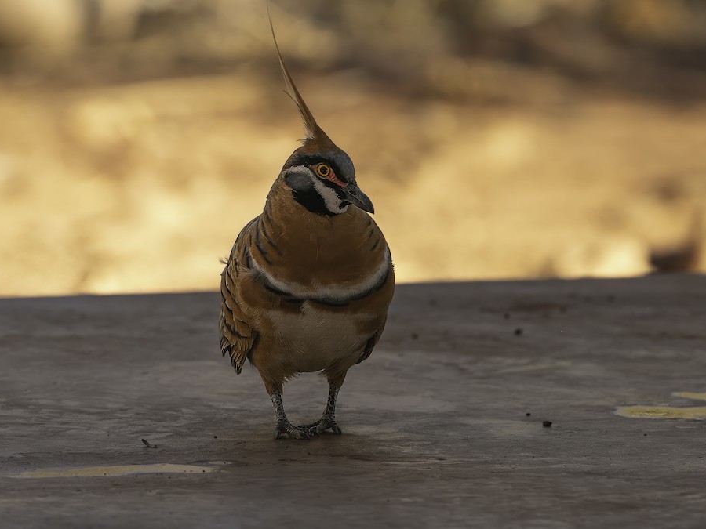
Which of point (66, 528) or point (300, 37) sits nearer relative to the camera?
point (66, 528)

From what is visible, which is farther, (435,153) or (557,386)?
(435,153)

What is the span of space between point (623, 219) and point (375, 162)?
9.27 ft

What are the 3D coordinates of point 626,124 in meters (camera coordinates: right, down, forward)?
(3.33, -1.71, 15.45)

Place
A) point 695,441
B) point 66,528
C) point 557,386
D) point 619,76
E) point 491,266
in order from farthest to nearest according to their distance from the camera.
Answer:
point 619,76
point 491,266
point 557,386
point 695,441
point 66,528

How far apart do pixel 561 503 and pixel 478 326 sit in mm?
2937

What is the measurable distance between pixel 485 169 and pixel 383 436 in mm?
10180

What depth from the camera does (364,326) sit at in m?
4.05

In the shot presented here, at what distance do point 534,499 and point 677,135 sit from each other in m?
12.6

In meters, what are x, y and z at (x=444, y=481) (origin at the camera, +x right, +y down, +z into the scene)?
(0.25, 0.60, 3.50)

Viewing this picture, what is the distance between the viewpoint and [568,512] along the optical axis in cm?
316

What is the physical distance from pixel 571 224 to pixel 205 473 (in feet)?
32.1

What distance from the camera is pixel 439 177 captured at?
1395cm

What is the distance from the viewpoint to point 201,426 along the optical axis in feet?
14.1

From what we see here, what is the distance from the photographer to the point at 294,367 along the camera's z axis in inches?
164

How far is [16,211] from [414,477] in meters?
9.96

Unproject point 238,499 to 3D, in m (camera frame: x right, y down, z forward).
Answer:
(-0.30, 0.61, 3.29)

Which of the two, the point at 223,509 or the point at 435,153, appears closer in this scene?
the point at 223,509

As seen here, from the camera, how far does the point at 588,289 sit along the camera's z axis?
719cm

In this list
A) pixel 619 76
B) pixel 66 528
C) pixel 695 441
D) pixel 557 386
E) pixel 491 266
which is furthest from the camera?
pixel 619 76

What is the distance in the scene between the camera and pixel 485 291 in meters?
7.16

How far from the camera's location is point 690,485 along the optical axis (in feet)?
11.2

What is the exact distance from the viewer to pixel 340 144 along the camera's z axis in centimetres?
1450
